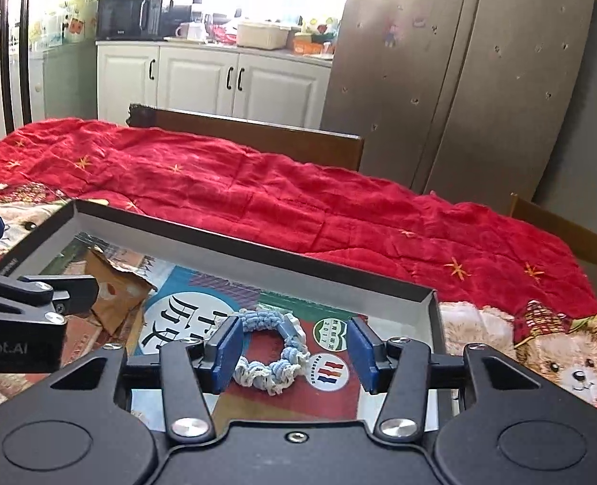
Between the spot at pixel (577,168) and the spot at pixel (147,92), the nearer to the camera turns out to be the spot at pixel (577,168).
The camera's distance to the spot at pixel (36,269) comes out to 23 centimeters.
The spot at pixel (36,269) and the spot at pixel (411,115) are 121 centimeters apart.
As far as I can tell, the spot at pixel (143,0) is 139 centimeters from the camera.
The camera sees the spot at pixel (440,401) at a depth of 18 centimeters.
